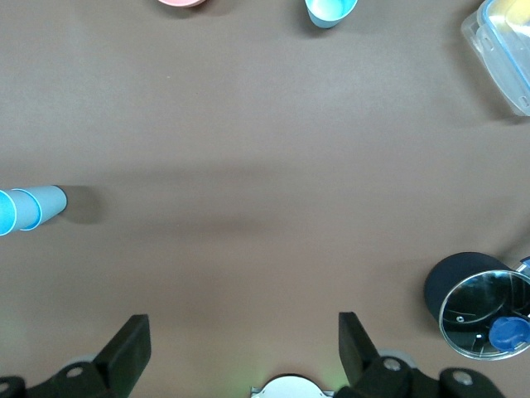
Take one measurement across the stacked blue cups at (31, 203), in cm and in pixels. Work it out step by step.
Physical size ≈ 7.3 cm
Opposite edges: (30, 187), (34, 228)
Apparent size = sqrt((34 - 30)^2 + (228 - 187)^2) = 41 px
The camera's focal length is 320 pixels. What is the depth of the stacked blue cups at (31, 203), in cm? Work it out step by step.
Depth = focal length * physical size / apparent size = 320 * 7.3 / 41 = 57.0 cm
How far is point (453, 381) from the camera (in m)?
0.095
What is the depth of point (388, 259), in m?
0.619
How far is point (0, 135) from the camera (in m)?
0.611
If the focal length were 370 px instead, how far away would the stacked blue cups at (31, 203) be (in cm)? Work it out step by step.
Depth = focal length * physical size / apparent size = 370 * 7.3 / 41 = 65.9 cm
